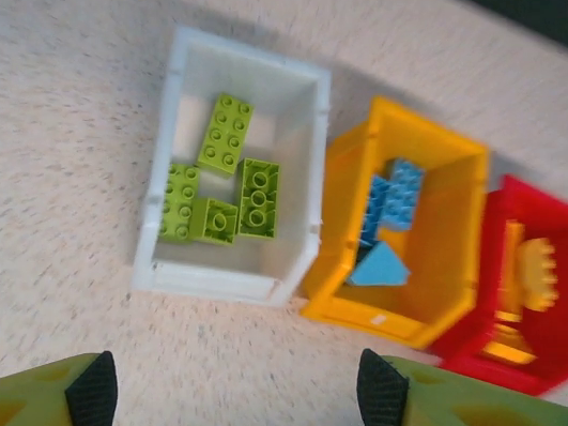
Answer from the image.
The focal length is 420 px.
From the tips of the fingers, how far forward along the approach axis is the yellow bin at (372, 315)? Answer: About 20.1cm
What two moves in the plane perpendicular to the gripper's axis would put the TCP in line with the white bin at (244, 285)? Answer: 0.4cm right, then 10.8cm down
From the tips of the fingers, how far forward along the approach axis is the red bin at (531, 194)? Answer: About 27.1cm
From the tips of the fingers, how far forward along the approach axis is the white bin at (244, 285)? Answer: About 18.6cm
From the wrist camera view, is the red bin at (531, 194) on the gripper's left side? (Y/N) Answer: N
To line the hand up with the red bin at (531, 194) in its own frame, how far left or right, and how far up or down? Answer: 25.6cm right, then 6.9cm down
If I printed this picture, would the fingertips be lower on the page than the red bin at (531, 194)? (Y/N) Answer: Y
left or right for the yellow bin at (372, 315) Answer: Right
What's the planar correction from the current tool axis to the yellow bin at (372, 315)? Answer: 10.9cm right, then 14.6cm down
